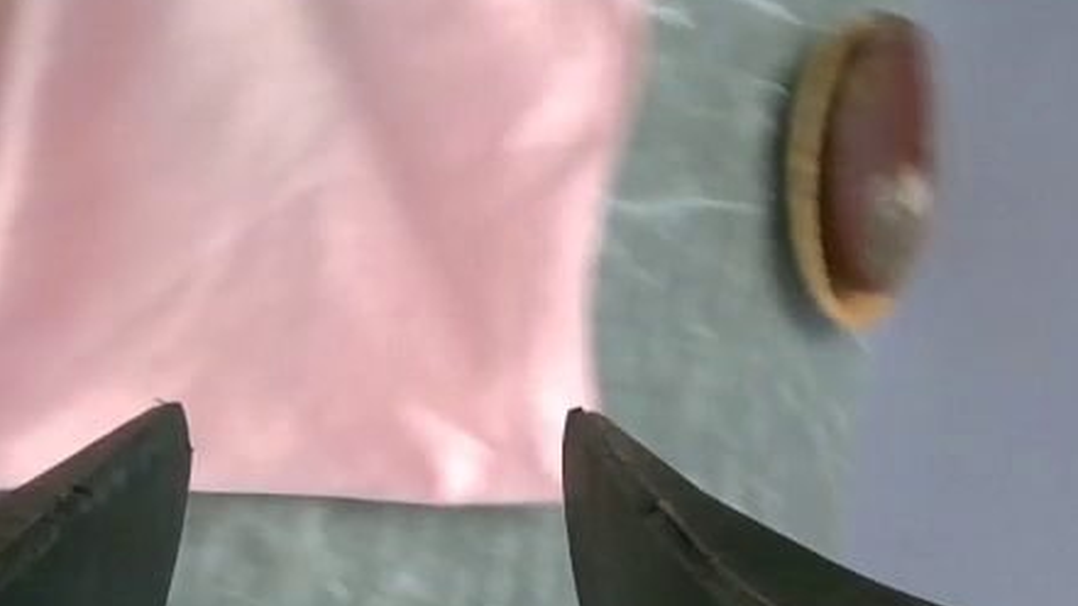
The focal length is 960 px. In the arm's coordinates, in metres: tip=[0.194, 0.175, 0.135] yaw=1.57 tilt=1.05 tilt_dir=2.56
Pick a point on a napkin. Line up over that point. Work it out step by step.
Napkin: pixel (267, 125)
Spot straight below the gripper: (37, 361)
Gap right in the picture ≈ 0.073 m
Gap up in the picture ≈ 0.066 m
Picture right, in the arm's axes = (cos(yaw), sin(yaw)) = (cos(1.57), sin(1.57)) = (0.001, 1.000)
Picture up, in the arm's axes = (-sin(yaw), cos(yaw)) = (-1.000, 0.001)
Move = gap right × picture right + gap up × picture up = 0.073 × (0.001, 1.000) + 0.066 × (-1.000, 0.001) = (-0.066, 0.073) m
Goal = tip + move = (0.194, 0.175) + (-0.066, 0.073) = (0.128, 0.248) m
Distance to move = √((-0.066)² + 0.073²) = 0.098 m
Already lined up (within 0.02 m)? 0.098 ≥ 0.02, so no
